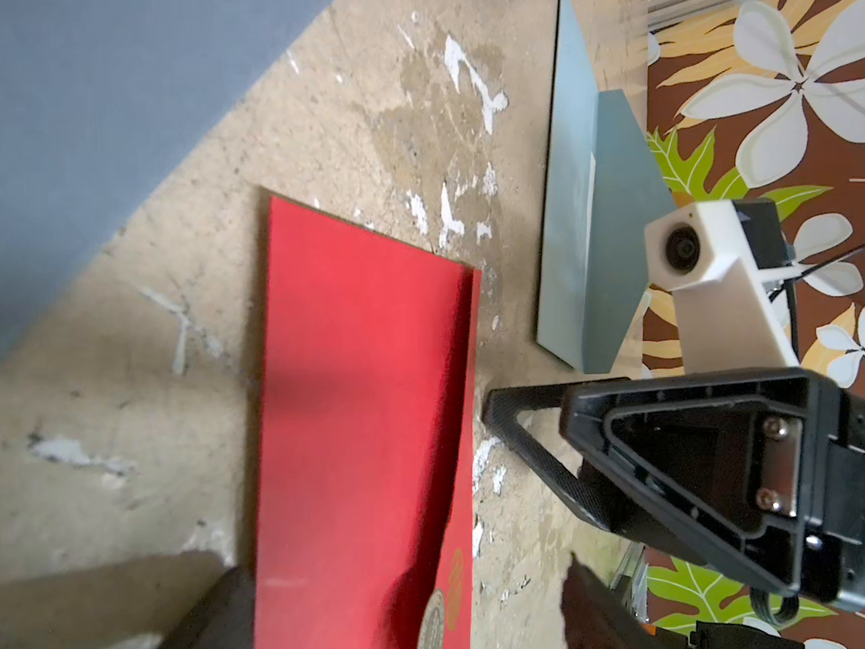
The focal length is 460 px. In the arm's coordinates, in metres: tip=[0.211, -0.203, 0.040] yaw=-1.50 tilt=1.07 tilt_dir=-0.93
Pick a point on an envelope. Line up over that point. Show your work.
Envelope: pixel (366, 428)
Where the gripper would land: (311, 557)
Offset right in the image ~ 0.021 m
Offset up in the image ~ 0.027 m
Image right, in the arm's axes = (cos(yaw), sin(yaw)) = (cos(-1.50), sin(-1.50)) = (0.071, -0.997)
Image up, in the arm's axes = (-sin(yaw), cos(yaw)) = (0.997, 0.071)
Move = offset right * image right + offset up * image up = 0.021 * (0.071, -0.997) + 0.027 * (0.997, 0.071) = (0.028, -0.019) m
New position = tip + move = (0.211, -0.203) + (0.028, -0.019) = (0.239, -0.222) m
Distance to move = sqrt(0.028**2 + (-0.019)**2) = 0.034 m
Lined up already (within 0.02 m)? 0.034 >= 0.02, so no
